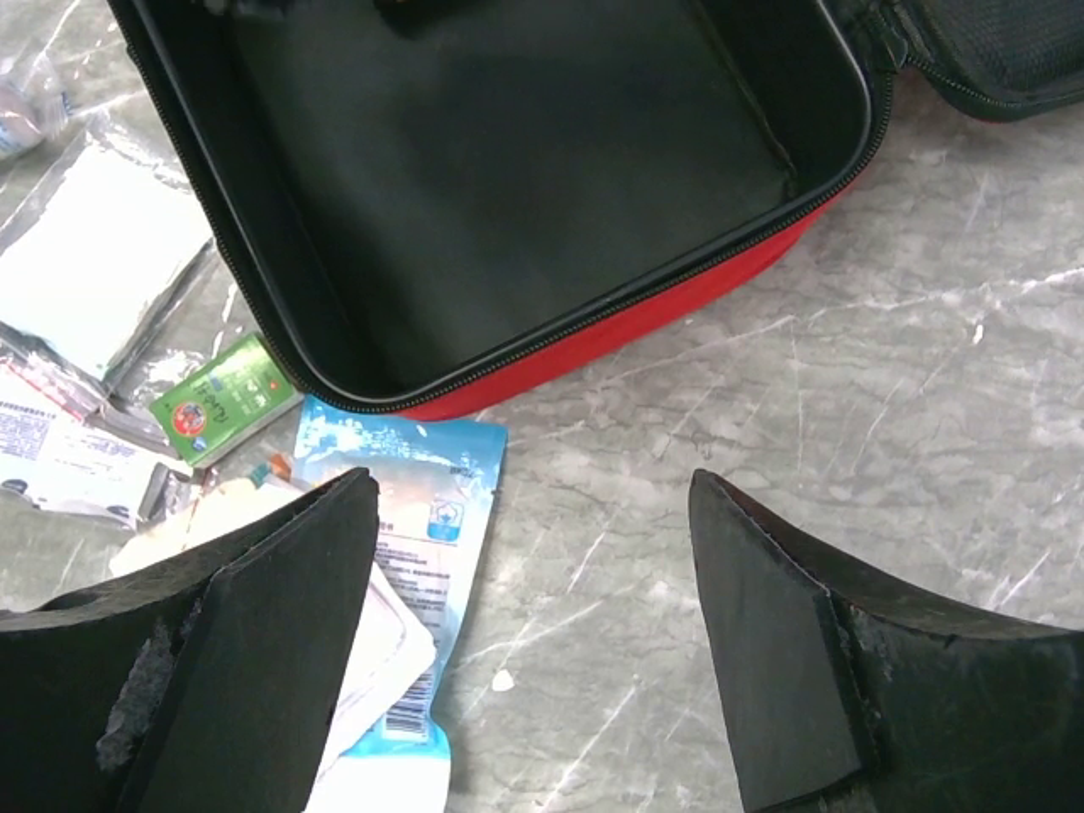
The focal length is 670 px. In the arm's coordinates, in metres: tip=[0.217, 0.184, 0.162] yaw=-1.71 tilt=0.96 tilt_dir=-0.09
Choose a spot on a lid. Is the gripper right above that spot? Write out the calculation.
Lid: at (1003, 60)
Going straight down, the gripper lands at: (574, 473)
Offset right in the image ≈ 0.150 m
Offset up in the image ≈ 0.139 m
Image right, in the arm's axes = (cos(yaw), sin(yaw)) = (cos(-1.71), sin(-1.71)) = (-0.139, -0.990)
Image up, in the arm's axes = (-sin(yaw), cos(yaw)) = (0.990, -0.139)
Move = offset right * image right + offset up * image up = 0.150 * (-0.139, -0.990) + 0.139 * (0.990, -0.139) = (0.117, -0.168) m
New position = tip + move = (0.217, 0.184) + (0.117, -0.168) = (0.334, 0.016) m
Length of the move = sqrt(0.117^2 + (-0.168)^2) = 0.205 m
Lined up (within 0.02 m)? 0.205 >= 0.02, so no
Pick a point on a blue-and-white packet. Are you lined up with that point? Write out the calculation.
Blue-and-white packet: at (434, 470)
Going straight down, the gripper lands at: (574, 473)
Offset right in the image ≈ -0.062 m
Offset up in the image ≈ 0.001 m
Image right, in the arm's axes = (cos(yaw), sin(yaw)) = (cos(-1.71), sin(-1.71)) = (-0.139, -0.990)
Image up, in the arm's axes = (-sin(yaw), cos(yaw)) = (0.990, -0.139)
Move = offset right * image right + offset up * image up = -0.062 * (-0.139, -0.990) + 0.001 * (0.990, -0.139) = (0.010, 0.061) m
New position = tip + move = (0.217, 0.184) + (0.010, 0.061) = (0.227, 0.245) m
Length of the move = sqrt(0.010^2 + 0.061^2) = 0.062 m
Lined up (within 0.02 m)? 0.062 >= 0.02, so no
